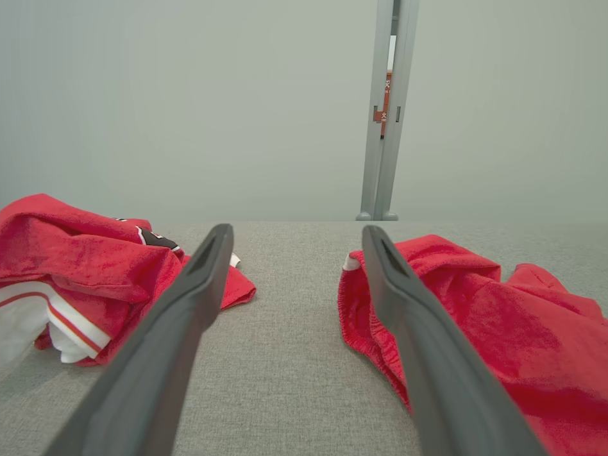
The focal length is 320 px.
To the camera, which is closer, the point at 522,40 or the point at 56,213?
the point at 56,213

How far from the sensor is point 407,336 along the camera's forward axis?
2.96 inches

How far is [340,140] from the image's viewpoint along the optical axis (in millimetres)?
727

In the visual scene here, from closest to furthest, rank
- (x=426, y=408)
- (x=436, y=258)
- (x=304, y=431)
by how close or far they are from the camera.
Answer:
(x=426, y=408) → (x=304, y=431) → (x=436, y=258)

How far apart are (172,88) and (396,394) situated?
2.277ft

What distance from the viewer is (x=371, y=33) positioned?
0.629 metres

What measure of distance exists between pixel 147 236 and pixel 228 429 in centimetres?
16.7

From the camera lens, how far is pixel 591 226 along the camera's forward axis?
0.485 metres

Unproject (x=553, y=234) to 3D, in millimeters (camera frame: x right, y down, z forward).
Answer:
(352, 9, 453)

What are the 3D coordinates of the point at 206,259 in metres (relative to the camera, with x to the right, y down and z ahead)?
(-0.028, 0.009, 0.089)

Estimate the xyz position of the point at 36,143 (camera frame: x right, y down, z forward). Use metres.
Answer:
(-0.630, -0.198, 0.687)

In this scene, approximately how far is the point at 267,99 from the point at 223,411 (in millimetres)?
616

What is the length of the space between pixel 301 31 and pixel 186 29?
0.760 feet

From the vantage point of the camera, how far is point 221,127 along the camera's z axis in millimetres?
699

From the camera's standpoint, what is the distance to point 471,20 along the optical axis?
62.5 centimetres

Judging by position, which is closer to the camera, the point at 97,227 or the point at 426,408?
the point at 426,408

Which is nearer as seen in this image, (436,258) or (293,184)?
(436,258)

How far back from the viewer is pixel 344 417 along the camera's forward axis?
8.56 inches

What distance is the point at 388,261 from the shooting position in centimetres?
9.0

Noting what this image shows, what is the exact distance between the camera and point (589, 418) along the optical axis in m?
0.197

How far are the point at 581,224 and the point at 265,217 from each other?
615 millimetres

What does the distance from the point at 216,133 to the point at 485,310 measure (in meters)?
0.641

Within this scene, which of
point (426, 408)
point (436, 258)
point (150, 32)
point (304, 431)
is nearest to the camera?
point (426, 408)
